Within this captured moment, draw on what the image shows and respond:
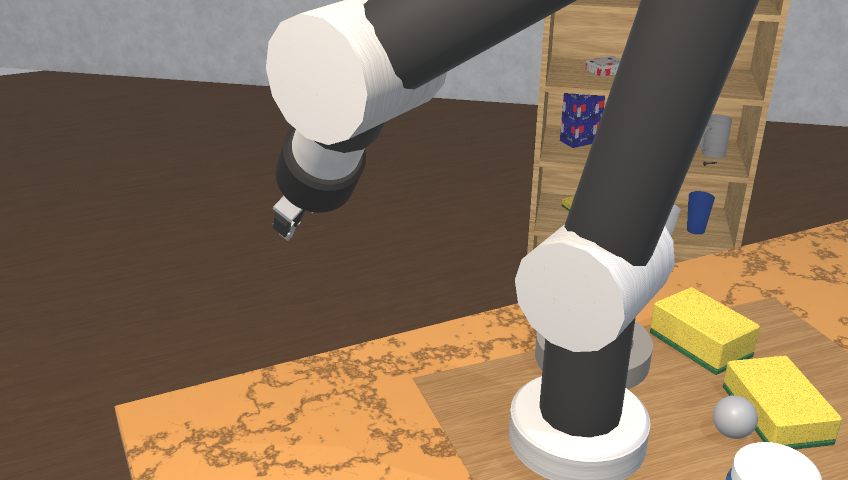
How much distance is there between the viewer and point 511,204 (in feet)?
10.647

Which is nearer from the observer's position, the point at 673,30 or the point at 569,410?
the point at 673,30

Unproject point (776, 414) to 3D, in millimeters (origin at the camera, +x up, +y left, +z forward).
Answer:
(-151, -304, 769)

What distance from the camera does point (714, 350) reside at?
860mm

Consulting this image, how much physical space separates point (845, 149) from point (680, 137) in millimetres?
3539

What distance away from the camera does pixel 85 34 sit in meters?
4.449

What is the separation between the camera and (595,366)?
701mm

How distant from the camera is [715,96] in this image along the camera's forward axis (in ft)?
1.918

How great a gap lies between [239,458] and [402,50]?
0.383 m

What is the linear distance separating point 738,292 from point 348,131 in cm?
58.6

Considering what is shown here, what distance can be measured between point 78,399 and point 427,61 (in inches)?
75.99

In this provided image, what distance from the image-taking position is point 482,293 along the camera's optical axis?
2701 mm

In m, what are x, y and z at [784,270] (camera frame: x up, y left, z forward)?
(-0.036, -0.425, 1.051)

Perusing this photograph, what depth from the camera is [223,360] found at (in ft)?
7.839

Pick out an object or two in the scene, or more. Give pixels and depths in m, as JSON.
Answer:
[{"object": "ball", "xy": [735, 417], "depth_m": 0.767}]

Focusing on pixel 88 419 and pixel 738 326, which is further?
pixel 88 419

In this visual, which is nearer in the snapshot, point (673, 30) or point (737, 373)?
point (673, 30)

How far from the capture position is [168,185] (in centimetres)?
336.5
